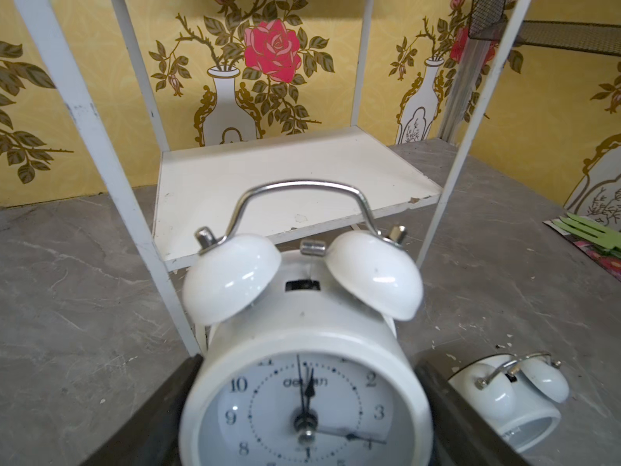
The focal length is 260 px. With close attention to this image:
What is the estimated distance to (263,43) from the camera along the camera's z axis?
0.532 meters

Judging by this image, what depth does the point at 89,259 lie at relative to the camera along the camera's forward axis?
409mm

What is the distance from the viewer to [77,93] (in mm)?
120

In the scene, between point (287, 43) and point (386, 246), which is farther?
point (287, 43)

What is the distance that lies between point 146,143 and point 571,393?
77.7 cm

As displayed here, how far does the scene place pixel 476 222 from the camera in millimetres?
512

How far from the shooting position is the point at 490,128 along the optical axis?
735 mm

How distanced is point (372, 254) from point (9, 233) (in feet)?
2.163

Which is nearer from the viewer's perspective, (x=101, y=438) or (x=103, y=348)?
(x=101, y=438)

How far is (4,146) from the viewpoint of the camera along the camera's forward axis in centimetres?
46.5

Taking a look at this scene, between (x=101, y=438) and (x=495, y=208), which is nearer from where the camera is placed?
(x=101, y=438)

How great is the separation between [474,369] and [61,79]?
322 millimetres

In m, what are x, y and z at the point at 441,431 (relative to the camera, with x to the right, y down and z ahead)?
(0.035, 0.050, 0.073)

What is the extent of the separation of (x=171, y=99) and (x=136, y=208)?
0.472 meters

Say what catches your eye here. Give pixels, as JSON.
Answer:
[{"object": "round bell clock", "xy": [305, 343]}]

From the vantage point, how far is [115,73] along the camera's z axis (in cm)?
46.9

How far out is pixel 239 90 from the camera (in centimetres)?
56.6

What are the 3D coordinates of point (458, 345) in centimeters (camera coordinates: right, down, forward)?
(18.2, 13.0, 33.3)
